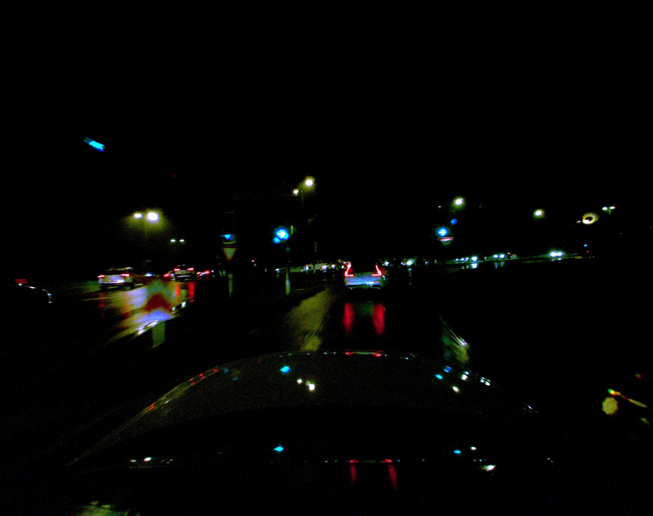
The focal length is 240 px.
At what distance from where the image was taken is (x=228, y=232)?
31.2 m

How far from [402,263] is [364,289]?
28201 millimetres

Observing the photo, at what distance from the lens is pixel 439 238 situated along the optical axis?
479 inches

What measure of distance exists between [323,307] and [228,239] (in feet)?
88.9

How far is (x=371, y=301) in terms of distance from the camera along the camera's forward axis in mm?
8747

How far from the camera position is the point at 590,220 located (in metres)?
20.4

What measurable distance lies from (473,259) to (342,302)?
45.0 m

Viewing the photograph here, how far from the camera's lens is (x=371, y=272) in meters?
10.0

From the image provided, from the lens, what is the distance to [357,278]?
10.2 meters

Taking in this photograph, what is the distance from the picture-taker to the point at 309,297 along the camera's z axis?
32.3ft

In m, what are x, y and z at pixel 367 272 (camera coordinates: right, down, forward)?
(1.51, 0.65, 10.05)

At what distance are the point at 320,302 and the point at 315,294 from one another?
2191 millimetres

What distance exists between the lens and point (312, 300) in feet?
29.9

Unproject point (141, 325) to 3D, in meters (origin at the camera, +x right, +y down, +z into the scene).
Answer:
(-4.85, 1.74, 6.24)

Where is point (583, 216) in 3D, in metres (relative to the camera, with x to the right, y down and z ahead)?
(21.65, -3.36, 20.93)

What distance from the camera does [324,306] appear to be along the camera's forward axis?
8.06m

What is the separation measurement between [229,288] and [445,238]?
41.0 feet
